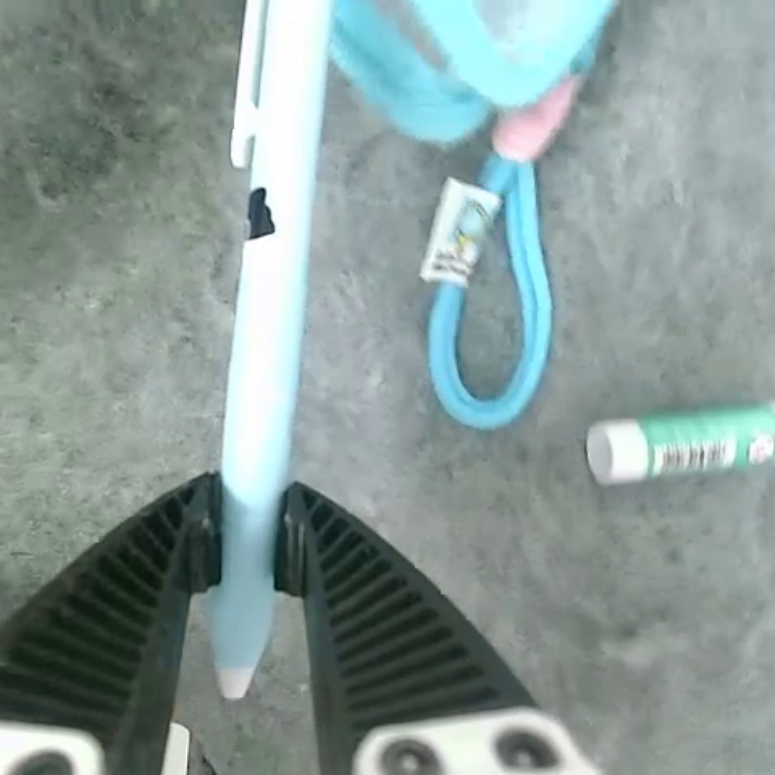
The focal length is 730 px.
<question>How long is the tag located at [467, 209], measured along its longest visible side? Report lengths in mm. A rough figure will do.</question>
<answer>30 millimetres</answer>
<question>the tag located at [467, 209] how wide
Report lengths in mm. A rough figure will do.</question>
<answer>16 millimetres</answer>
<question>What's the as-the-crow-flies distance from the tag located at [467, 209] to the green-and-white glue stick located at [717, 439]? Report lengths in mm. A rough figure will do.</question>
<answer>116 millimetres</answer>
